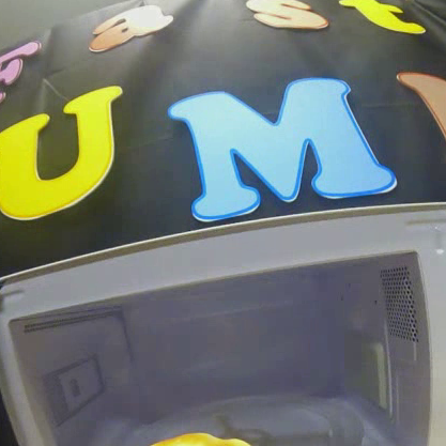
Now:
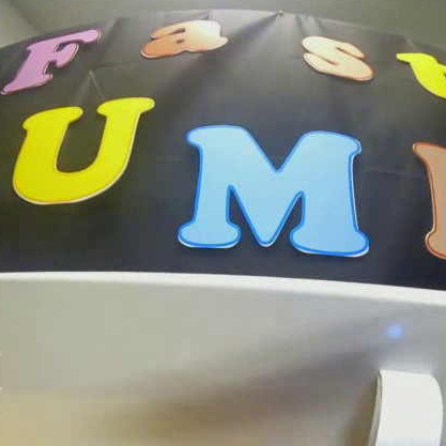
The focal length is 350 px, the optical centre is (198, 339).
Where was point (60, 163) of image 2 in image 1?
[42, 171]
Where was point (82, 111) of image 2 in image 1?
[49, 117]
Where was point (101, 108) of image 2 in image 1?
[67, 108]
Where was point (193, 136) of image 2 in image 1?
[174, 111]
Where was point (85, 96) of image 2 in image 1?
[46, 103]
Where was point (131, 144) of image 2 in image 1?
[111, 134]
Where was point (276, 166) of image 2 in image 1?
[272, 120]
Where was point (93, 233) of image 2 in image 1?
[100, 233]
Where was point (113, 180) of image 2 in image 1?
[105, 173]
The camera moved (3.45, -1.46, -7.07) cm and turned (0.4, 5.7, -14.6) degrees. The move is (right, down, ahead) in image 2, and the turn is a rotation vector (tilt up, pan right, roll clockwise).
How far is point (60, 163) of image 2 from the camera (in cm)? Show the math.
In image 1: (42, 171)
Lens distortion: too large to triangulate
Estimated depth: about 58.3 cm
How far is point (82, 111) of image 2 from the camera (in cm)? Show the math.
In image 1: (49, 117)
Lens distortion: too large to triangulate
Estimated depth: about 57.6 cm
